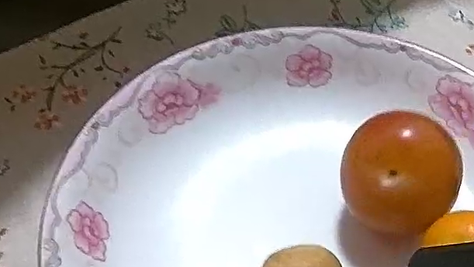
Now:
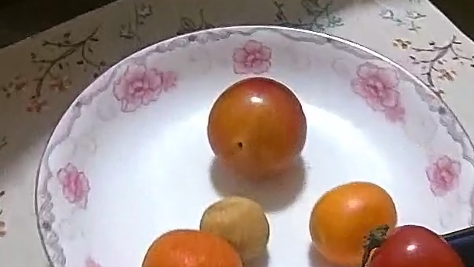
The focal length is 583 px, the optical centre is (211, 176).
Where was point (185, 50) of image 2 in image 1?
[227, 56]
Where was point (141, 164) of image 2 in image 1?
[173, 201]
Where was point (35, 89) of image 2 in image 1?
[44, 101]
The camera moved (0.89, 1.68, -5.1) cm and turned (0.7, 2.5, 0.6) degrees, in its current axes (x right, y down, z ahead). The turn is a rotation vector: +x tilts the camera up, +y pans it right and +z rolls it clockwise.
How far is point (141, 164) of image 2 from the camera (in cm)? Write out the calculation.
In image 1: (173, 201)
Lens distortion: small
With the camera's turn undone = (173, 201) rotated by (-0.7, -2.5, -0.6) degrees = (148, 209)
Disparity in y = 209 - 164 = 45 px
Pixels from centre = 209 - 176 = 33 px
Depth = (focal length * move down - pixels from centre * move ahead) / disparity = (583 * 1.68 - 33 * (-5.1)) / 45 = (979.44 - (-168.3)) / 45 = 1147.74 / 45 = 25.5 cm
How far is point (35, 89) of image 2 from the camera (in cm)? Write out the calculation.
In image 1: (44, 101)
Lens distortion: too large to triangulate
Depth: about 30.3 cm
